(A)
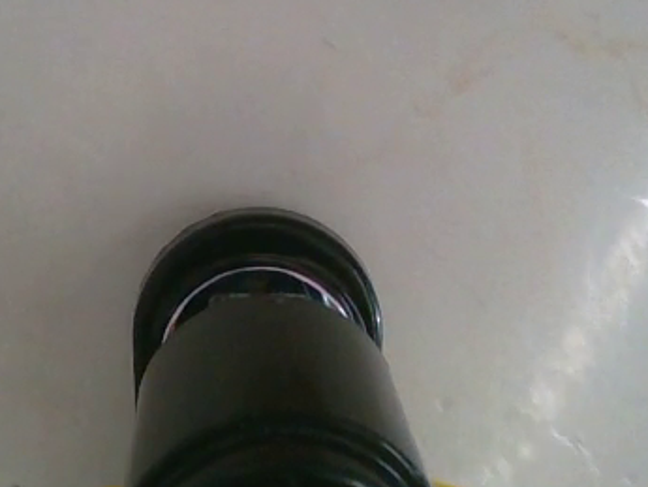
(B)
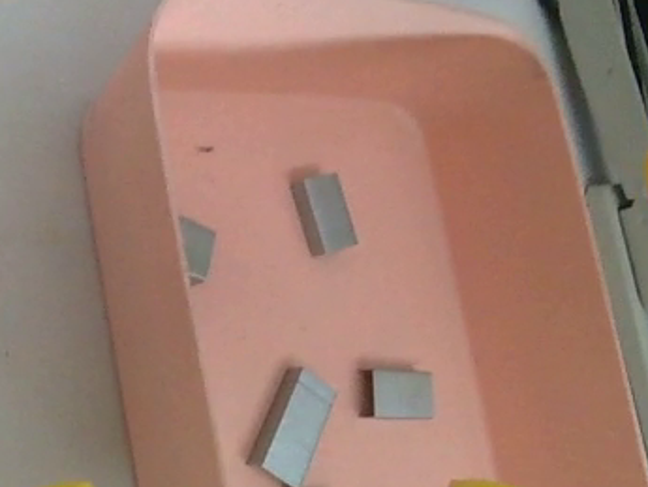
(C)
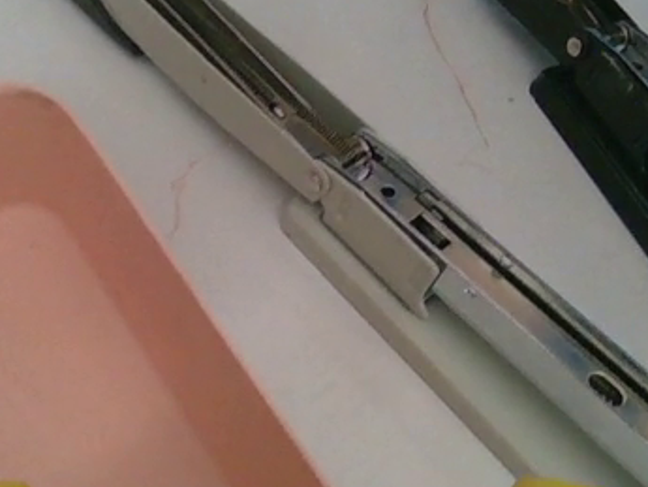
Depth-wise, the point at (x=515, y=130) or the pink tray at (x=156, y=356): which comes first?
the pink tray at (x=156, y=356)
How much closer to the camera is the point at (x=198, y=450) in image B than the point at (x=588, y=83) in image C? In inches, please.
4.9 in
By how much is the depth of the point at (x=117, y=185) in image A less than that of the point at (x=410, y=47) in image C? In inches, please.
6.0 in
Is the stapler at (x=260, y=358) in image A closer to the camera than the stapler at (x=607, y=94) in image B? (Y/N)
Y
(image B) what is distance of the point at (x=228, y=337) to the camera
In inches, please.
6.8 in
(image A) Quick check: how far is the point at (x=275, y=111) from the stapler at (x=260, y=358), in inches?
2.2 in
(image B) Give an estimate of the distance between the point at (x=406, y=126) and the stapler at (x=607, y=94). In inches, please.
4.2 in
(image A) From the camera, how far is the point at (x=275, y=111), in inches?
4.5 in
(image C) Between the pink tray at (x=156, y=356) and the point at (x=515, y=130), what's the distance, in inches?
5.6 in
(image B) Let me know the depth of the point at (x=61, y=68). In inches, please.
6.2 in
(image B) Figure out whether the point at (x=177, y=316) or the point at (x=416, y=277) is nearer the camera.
the point at (x=177, y=316)
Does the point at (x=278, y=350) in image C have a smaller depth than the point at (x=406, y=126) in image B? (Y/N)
Y
